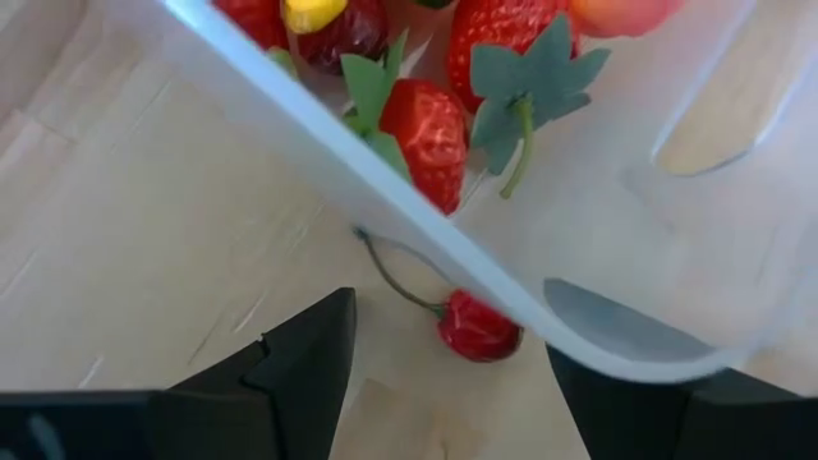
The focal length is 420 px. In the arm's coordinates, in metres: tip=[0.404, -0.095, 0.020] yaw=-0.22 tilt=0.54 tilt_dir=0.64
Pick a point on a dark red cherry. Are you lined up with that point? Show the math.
Dark red cherry: at (479, 326)
Where the gripper would land: (450, 306)
Offset right in the picture ≈ 0.006 m
Offset up in the picture ≈ -0.005 m
Picture right, in the arm's axes = (cos(yaw), sin(yaw)) = (cos(-0.22), sin(-0.22)) = (0.976, -0.218)
Picture up, in the arm's axes = (-sin(yaw), cos(yaw)) = (0.218, 0.976)
Move = offset right × picture right + offset up × picture up = 0.006 × (0.976, -0.218) + (-0.005) × (0.218, 0.976) = (0.005, -0.006) m
Goal = tip + move = (0.404, -0.095) + (0.005, -0.006) = (0.409, -0.101) m
Distance to move = √(0.005² + (-0.006)²) = 0.008 m
Lined up (within 0.02 m)? 0.008 < 0.02, so yes
